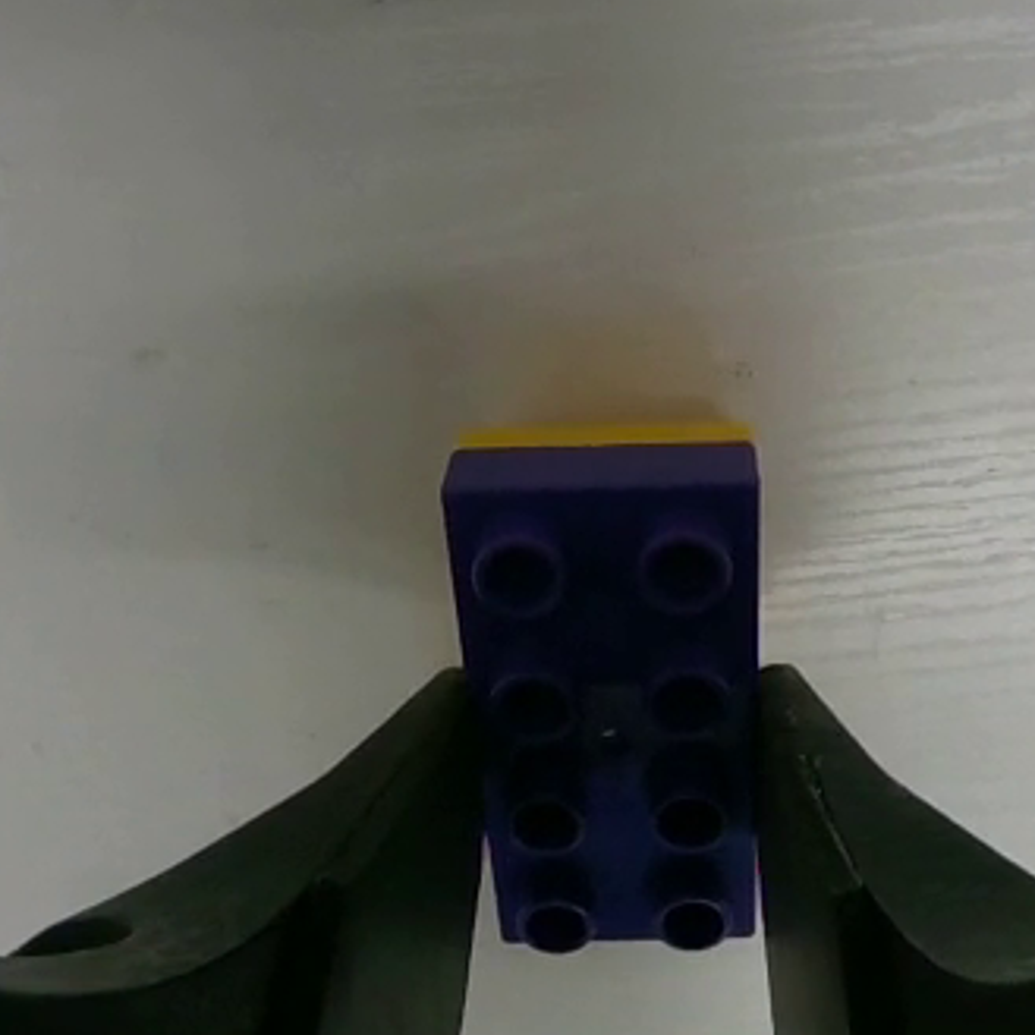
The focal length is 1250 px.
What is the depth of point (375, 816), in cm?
9.8
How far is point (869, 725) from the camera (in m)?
0.173
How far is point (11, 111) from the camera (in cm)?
13.1
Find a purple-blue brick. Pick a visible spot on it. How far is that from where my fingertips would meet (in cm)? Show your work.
Where the fingertips would meet: at (623, 692), depth ≈ 14.9 cm
Purple-blue brick: at (602, 561), depth ≈ 12.8 cm
Ahead = object depth - fingertip depth = 12.8 - 14.9 = -2.1 cm
Right of the fingertips ≈ -0.1 cm
Down from the fingertips ≈ -1.6 cm
Distance = sqrt(ahead^2 + right^2 + down^2) = sqrt((-2.1)^2 + (-0.1)^2 + (-1.6)^2) = 2.6 cm
